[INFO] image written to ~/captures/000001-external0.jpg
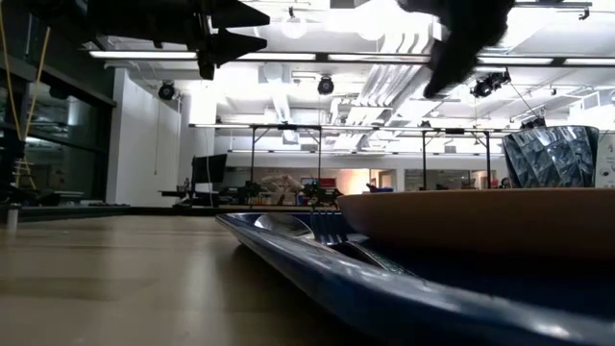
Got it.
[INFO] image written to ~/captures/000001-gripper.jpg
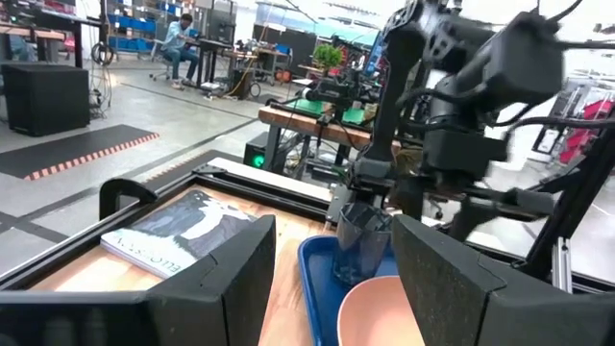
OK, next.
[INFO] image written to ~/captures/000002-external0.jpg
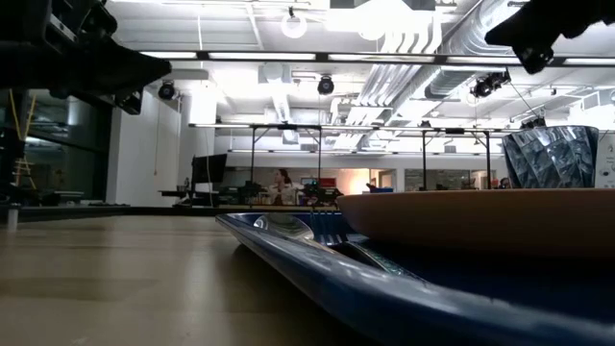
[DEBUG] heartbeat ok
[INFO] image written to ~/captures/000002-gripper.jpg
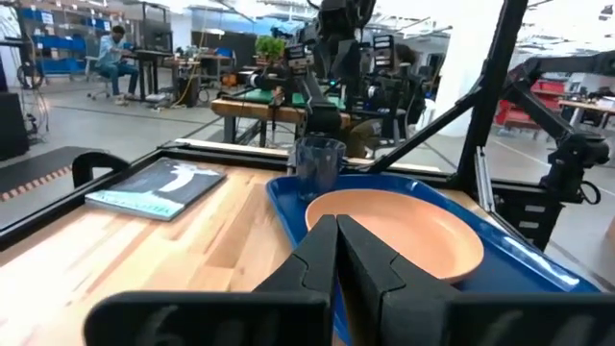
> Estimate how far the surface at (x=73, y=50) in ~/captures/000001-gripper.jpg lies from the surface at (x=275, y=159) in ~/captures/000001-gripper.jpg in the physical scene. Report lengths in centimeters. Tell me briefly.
Straight line: 288 cm.
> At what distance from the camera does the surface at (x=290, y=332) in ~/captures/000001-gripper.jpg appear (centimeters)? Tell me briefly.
38 cm from the camera.
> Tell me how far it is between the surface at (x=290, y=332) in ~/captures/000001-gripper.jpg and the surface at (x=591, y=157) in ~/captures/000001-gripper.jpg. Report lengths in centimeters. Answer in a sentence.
The distance is about 56 cm.
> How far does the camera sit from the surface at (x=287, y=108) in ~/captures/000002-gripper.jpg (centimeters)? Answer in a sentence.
It's roughly 166 cm from the lens.
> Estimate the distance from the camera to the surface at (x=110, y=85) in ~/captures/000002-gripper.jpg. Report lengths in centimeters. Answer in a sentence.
It's 471 cm away.
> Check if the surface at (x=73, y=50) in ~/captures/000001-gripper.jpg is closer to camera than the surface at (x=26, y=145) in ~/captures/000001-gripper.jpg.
nope
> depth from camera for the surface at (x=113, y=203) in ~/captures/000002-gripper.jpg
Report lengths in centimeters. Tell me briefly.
48 cm from the camera.
